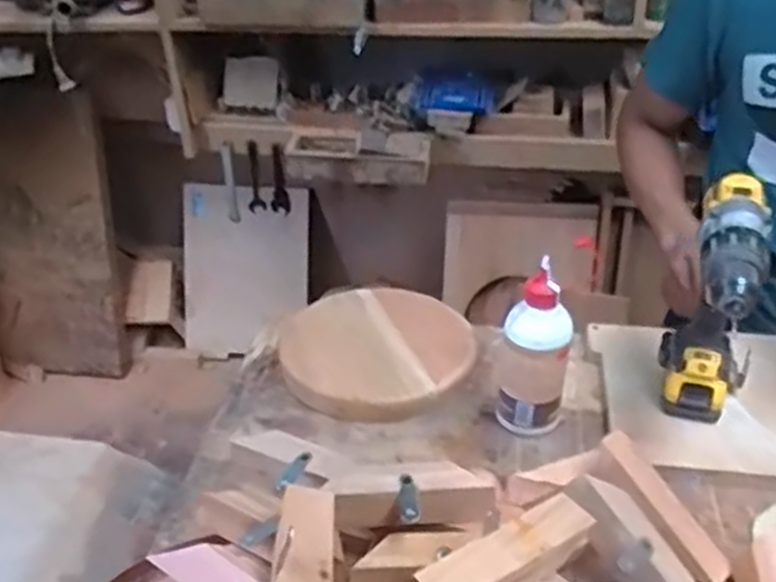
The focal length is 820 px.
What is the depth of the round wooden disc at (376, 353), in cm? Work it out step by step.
Opposite edges: (276, 351), (477, 351)
Physical size ≈ 25.3 cm
Size in the image = 477 - 276 = 201 px
Distance from the camera = focal length · physical size / size in the image = 820 · 25.3 / 201 = 103.2 cm
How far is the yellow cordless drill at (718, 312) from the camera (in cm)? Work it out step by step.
Opposite edges: (747, 174), (688, 420)
Physical size ≈ 26.3 cm
Size in the image = √((747 - 688)² + (420 - 174)²) = 253 px
Distance from the camera = focal length · physical size / size in the image = 820 · 26.3 / 253 = 85.2 cm
